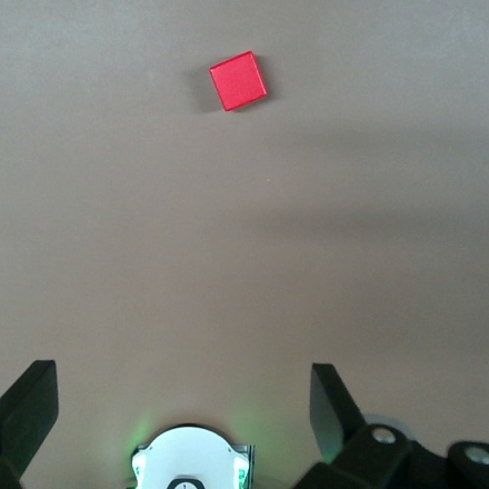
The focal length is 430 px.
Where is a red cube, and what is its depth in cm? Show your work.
Location: (238, 82)
Edges: (231, 59), (247, 103)
Span in the image = √((247 - 231)² + (103 - 59)²) = 47 px
True span ≈ 4.9 cm
Depth = focal length · true span / span in the image = 430 · 4.9 / 47 = 44.8 cm
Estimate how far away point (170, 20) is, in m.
0.491
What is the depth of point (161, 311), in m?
0.614
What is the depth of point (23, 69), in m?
0.511
